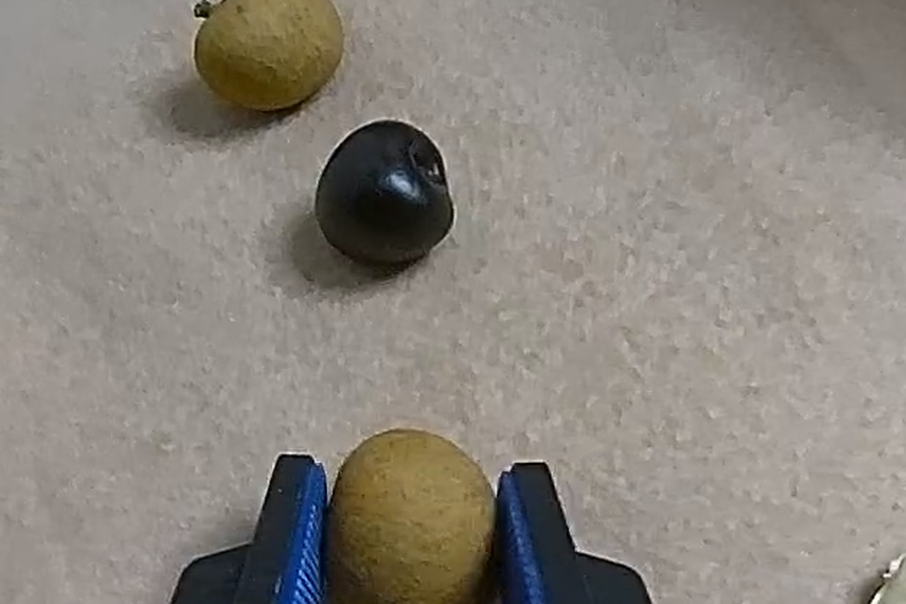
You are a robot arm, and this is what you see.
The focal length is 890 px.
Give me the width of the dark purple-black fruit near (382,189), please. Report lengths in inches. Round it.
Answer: 1 inch
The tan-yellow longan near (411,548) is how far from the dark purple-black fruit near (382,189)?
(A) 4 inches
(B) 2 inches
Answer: (B) 2 inches
